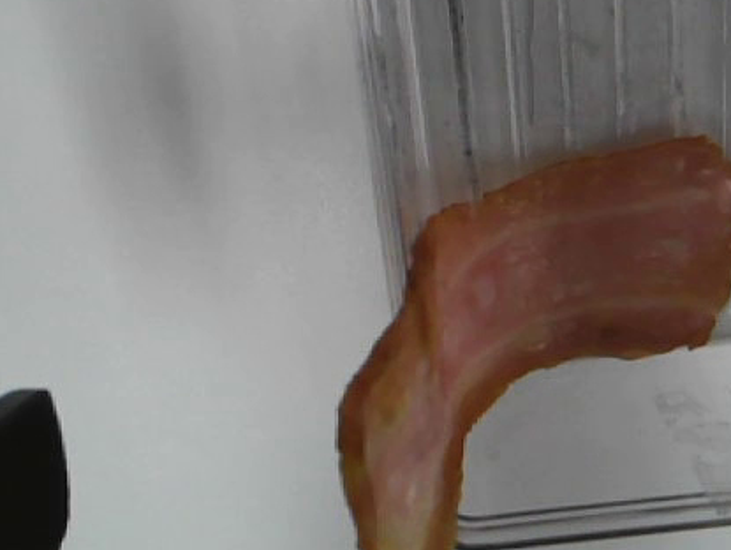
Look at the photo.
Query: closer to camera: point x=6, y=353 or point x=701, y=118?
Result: point x=701, y=118
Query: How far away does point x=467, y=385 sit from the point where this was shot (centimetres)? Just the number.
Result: 17.5
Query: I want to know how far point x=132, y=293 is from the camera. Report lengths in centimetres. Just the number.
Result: 19.7
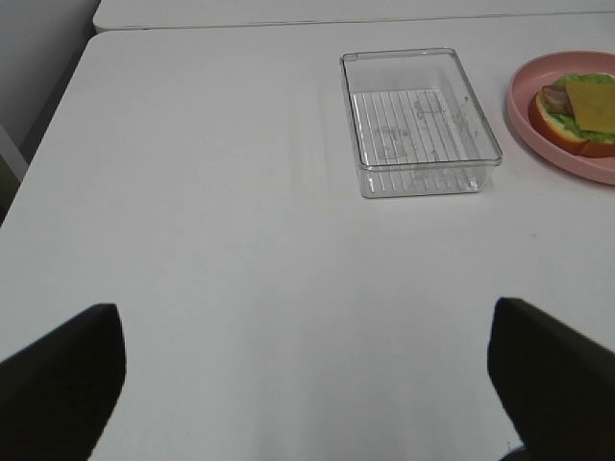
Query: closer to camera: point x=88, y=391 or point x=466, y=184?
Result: point x=88, y=391
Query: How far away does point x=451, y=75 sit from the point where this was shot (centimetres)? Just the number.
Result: 55.0
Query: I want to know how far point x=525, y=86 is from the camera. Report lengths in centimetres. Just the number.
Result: 56.8
